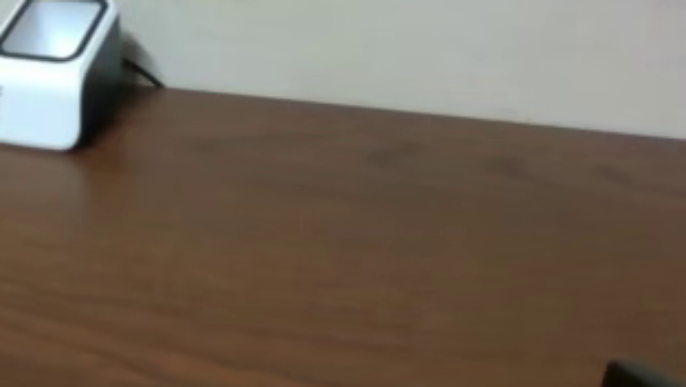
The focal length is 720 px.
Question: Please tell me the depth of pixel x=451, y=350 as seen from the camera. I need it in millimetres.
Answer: 364

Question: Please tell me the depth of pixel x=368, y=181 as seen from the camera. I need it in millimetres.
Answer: 503

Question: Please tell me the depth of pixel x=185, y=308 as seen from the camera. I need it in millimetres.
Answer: 365

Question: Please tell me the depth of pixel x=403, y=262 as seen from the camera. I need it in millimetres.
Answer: 424

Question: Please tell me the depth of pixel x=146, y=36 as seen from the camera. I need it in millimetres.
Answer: 584

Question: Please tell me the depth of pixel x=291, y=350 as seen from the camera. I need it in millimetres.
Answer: 349

